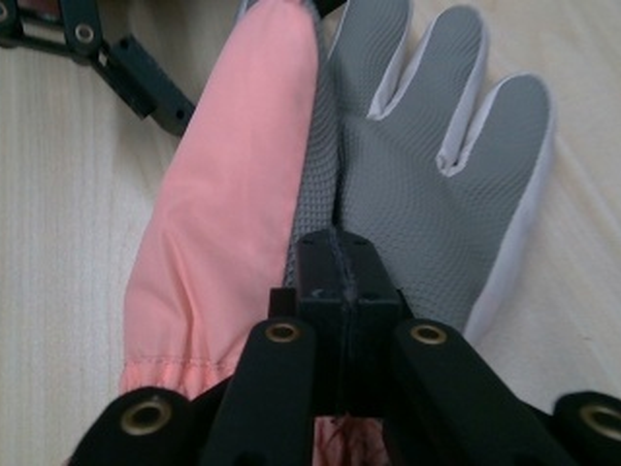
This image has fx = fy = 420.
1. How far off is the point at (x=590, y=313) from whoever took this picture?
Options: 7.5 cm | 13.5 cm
13.5 cm
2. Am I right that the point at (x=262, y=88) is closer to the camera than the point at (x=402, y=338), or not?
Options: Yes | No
No
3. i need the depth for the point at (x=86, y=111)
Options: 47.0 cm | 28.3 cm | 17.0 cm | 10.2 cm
17.0 cm
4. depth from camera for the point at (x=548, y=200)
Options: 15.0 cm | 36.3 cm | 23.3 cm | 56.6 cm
15.0 cm
